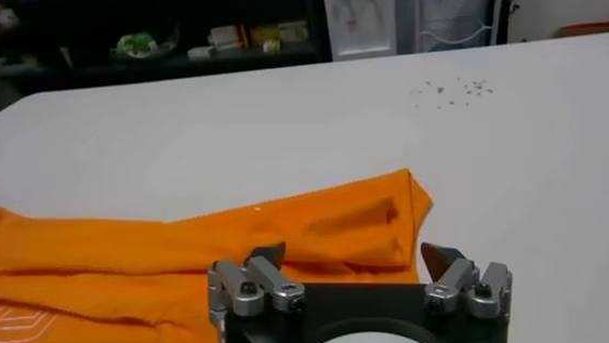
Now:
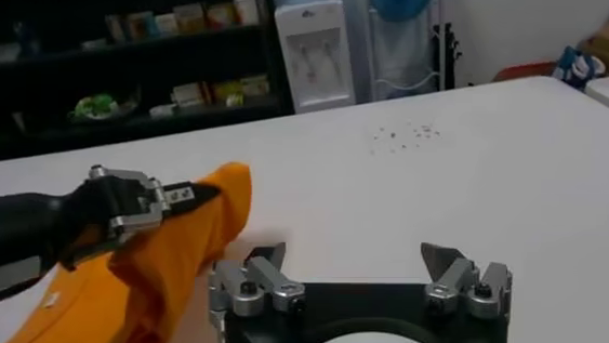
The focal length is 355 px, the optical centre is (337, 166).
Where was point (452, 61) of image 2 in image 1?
[507, 14]
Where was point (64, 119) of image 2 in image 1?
[107, 56]
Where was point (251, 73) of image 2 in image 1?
[290, 17]
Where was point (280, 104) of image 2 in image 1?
[318, 52]
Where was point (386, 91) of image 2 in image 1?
[430, 44]
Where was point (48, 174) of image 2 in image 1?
[87, 108]
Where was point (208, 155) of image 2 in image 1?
[242, 99]
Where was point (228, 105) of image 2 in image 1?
[265, 50]
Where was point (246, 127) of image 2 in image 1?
[282, 72]
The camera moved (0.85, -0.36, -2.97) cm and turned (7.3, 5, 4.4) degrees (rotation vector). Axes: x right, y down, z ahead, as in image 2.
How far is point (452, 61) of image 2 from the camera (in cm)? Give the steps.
Match in image 1: (507, 14)
Lens distortion: small
Corrected for the turn = (507, 14) rotated by (-7.3, -5, -4.4) degrees = (454, 59)
Shift in x = 454 - 452 = 2 px, too small to triangulate
Depth by eye ≈ 187.4 cm
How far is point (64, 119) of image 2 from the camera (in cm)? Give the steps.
Match in image 1: (107, 56)
Lens distortion: small
Corrected for the turn = (107, 56) rotated by (-7.3, -5, -4.4) degrees = (61, 118)
Shift in x = 61 - 64 = -3 px, too small to triangulate
Depth by eye ≈ 195.8 cm
